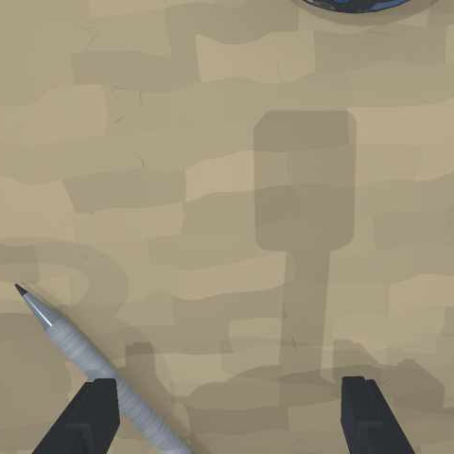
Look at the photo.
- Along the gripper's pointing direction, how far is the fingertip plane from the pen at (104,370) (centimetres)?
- 3.3 centimetres
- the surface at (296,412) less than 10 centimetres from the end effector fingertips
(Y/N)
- Y
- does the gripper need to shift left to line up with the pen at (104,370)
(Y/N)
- Y
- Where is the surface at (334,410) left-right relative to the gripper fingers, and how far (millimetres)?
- 43 millimetres to the right
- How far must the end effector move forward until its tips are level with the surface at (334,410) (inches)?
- 1.6 inches
